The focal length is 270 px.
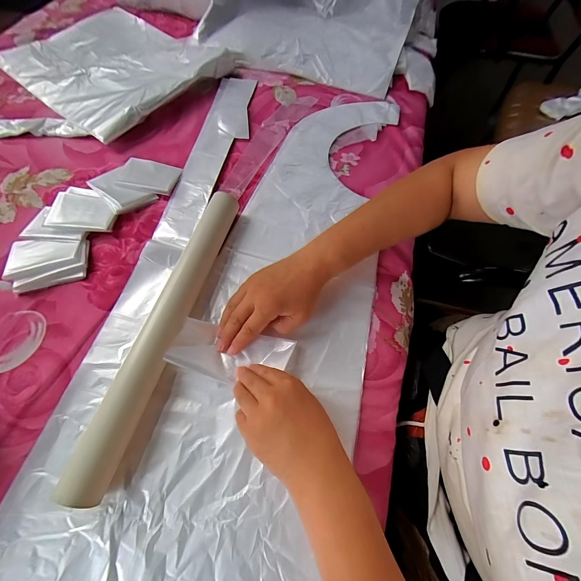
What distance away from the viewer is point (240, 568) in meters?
0.23

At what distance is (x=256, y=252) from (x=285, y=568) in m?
0.33

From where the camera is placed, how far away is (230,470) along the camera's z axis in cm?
26.4

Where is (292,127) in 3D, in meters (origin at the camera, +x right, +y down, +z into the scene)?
(0.004, -0.292, 0.480)

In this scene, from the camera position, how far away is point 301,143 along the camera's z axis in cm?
46.2

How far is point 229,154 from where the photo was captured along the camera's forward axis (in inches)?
17.79

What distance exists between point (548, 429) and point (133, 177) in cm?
52.4

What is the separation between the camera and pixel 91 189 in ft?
1.29

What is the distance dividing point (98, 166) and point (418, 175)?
1.563 ft

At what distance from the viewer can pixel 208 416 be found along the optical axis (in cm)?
28.3

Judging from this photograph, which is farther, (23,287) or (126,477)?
(23,287)

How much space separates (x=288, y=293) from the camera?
28.6 centimetres

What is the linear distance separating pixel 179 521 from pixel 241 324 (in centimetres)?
18.7

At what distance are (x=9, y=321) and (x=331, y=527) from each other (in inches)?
16.16

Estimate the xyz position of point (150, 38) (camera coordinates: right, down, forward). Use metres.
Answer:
(-0.298, -0.534, 0.570)

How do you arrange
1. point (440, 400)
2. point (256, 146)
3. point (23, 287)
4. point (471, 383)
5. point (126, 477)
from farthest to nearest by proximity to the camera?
1. point (256, 146)
2. point (23, 287)
3. point (440, 400)
4. point (126, 477)
5. point (471, 383)

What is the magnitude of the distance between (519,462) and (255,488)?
0.22 metres

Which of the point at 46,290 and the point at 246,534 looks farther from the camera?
the point at 46,290

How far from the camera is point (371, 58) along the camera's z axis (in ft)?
1.85

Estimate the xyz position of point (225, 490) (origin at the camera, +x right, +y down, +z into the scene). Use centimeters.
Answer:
(-6.2, 19.2, 25.7)

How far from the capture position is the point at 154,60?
53.7cm

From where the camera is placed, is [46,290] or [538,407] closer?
[538,407]

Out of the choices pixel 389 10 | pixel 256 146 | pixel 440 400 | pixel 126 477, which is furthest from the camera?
pixel 389 10
